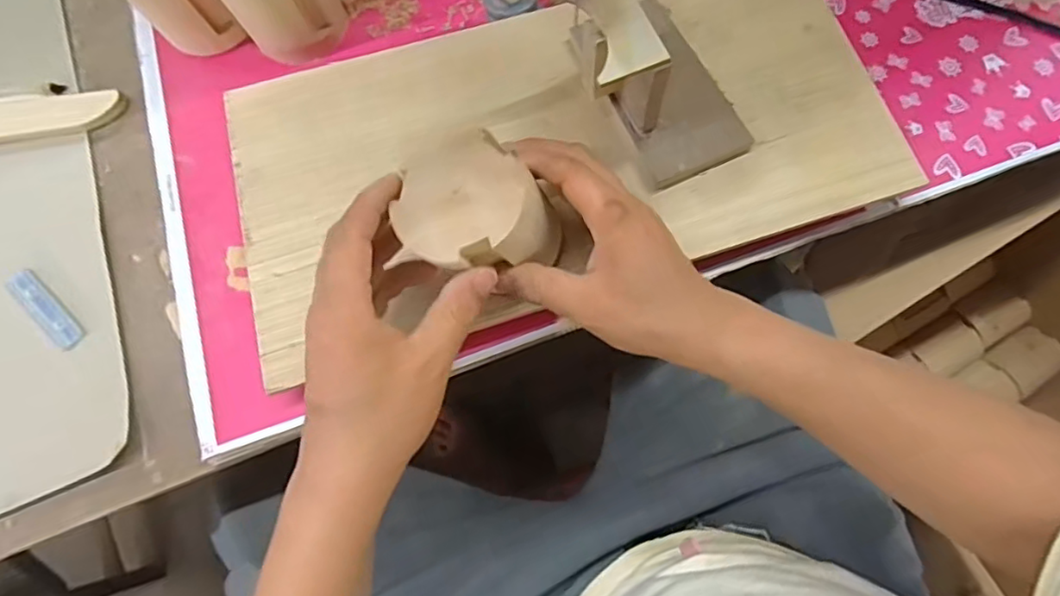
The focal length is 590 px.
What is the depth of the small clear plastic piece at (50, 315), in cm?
44.1
